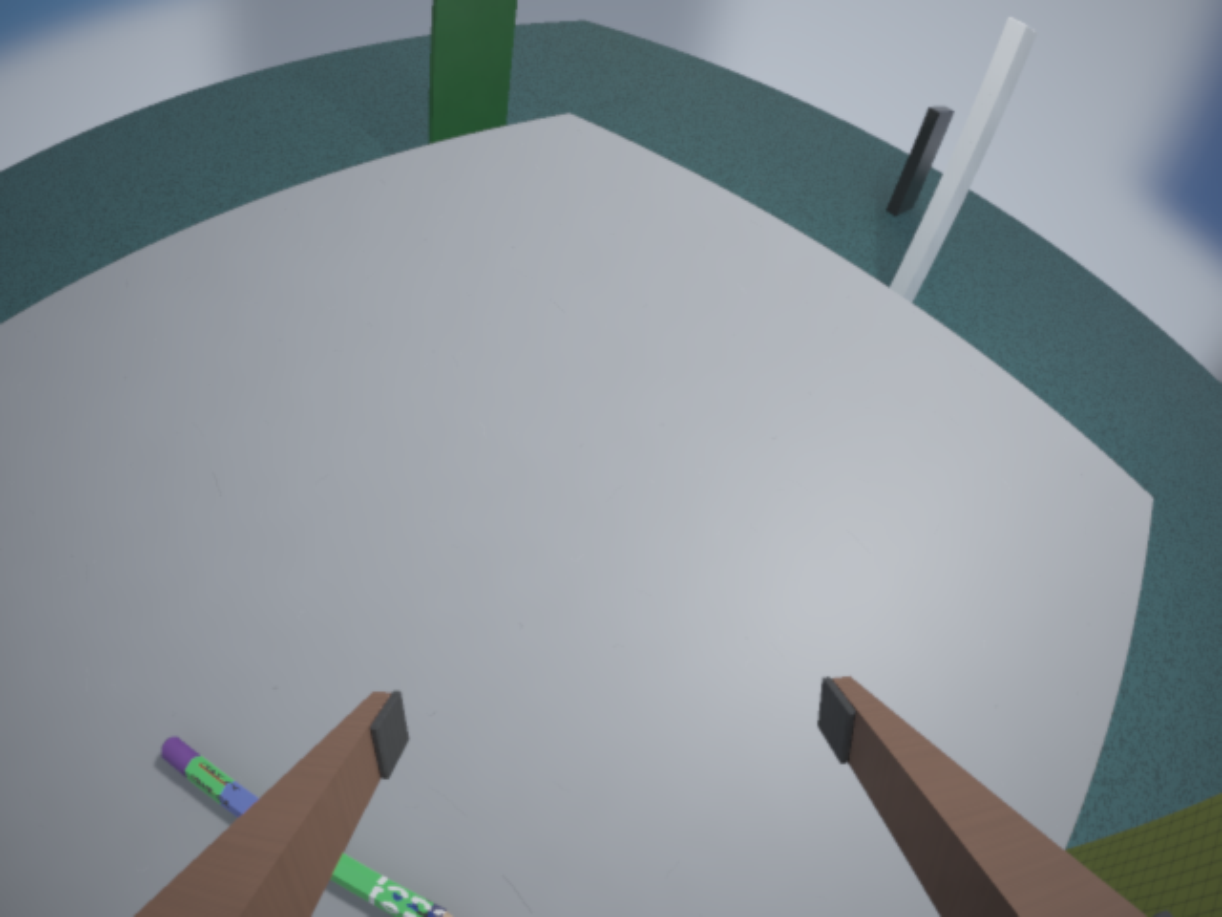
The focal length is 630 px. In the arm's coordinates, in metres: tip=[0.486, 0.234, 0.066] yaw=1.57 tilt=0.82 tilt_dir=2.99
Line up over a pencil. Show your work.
Pencil: pixel (348, 868)
Where the gripper would land, going straight down: (570, 791)
Error right in the image ≈ -0.064 m
Error up in the image ≈ -0.030 m
Image right, in the arm's axes = (cos(yaw), sin(yaw)) = (cos(1.57), sin(1.57)) = (0.001, 1.000)
Image up, in the arm's axes = (-sin(yaw), cos(yaw)) = (-1.000, 0.001)
Move = error right × image right + error up × image up = -0.064 × (0.001, 1.000) + (-0.030) × (-1.000, 0.001) = (0.030, -0.064) m
Target = tip + move = (0.486, 0.234) + (0.030, -0.064) = (0.516, 0.170) m
Length of the move = √(0.030² + (-0.064)²) = 0.071 m
Lined up before moving (within 0.02 m)? 0.071 ≥ 0.02, so no
